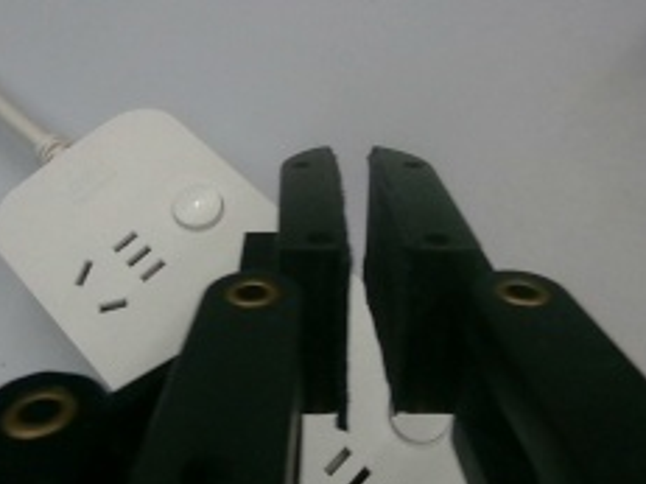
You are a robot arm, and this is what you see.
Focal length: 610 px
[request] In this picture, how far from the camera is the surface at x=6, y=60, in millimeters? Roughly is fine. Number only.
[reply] 248
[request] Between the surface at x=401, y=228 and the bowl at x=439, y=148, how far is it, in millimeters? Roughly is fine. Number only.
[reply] no bowl visible
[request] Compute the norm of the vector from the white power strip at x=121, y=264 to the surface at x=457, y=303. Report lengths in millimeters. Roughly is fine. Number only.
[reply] 117
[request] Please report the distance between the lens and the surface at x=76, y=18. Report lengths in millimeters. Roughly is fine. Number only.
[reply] 259
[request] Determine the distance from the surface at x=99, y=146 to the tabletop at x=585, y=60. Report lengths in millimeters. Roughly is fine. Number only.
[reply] 192
